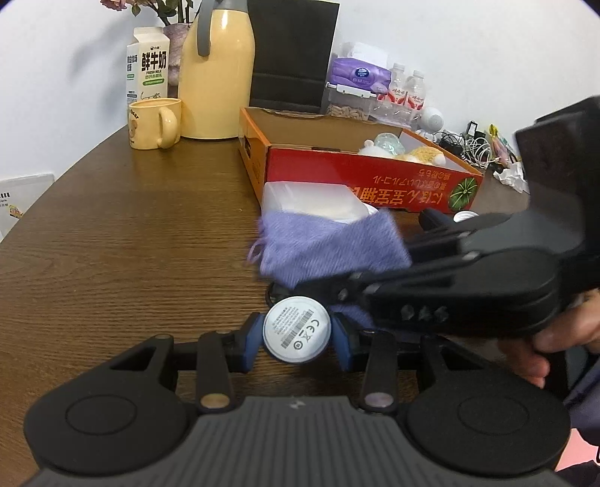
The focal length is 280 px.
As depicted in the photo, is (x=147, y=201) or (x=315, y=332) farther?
(x=147, y=201)

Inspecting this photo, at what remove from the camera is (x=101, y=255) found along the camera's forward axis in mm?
198

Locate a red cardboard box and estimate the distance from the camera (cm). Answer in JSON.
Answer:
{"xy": [371, 180], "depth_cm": 29.0}

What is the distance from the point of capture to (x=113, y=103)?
1.839 ft

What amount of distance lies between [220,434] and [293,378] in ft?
0.359

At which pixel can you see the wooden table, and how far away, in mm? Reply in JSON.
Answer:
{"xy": [124, 239], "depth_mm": 219}

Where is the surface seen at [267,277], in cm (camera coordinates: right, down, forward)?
(-2.3, 2.1, 21.0)

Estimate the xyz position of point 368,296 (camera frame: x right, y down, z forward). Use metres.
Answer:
(0.031, 0.021, 0.121)

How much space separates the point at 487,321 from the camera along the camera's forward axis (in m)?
0.076

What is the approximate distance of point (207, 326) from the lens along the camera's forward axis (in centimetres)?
16.8

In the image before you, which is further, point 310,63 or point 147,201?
point 310,63

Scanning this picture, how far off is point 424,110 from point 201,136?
62.7 centimetres

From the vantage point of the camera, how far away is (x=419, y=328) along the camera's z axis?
0.100 meters

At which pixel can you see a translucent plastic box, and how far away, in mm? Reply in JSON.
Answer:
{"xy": [311, 198], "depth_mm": 236}

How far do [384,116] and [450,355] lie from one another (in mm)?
740

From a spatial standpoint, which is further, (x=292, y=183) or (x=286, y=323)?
(x=292, y=183)

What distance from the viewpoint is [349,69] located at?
51.8 cm

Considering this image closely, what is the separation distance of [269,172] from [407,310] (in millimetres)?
190

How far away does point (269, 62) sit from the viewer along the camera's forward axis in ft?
1.669

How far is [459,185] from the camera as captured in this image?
335 millimetres
